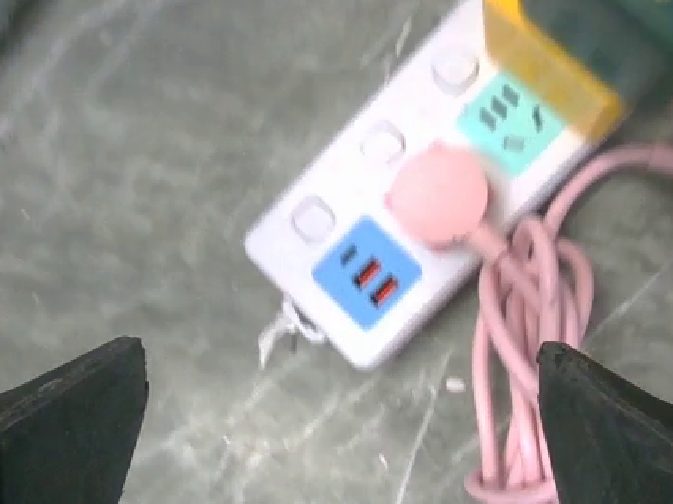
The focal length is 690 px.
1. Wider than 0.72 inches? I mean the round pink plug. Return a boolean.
true
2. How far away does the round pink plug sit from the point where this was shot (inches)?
10.2 inches
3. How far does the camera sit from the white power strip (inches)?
10.9 inches
